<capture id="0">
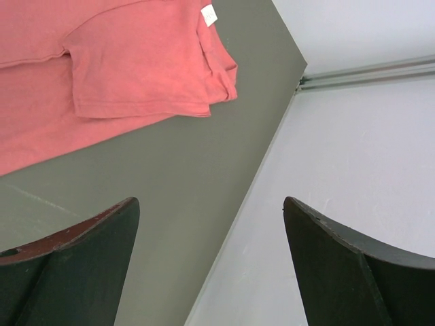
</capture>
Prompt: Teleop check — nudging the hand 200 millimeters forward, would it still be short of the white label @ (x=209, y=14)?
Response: yes

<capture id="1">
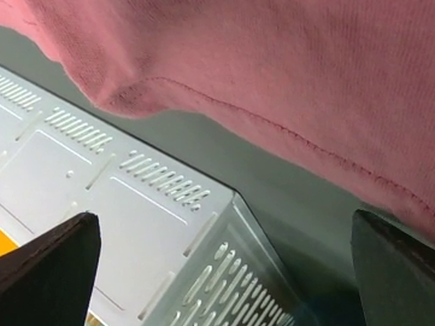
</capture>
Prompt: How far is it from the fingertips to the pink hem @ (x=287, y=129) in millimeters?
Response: 43

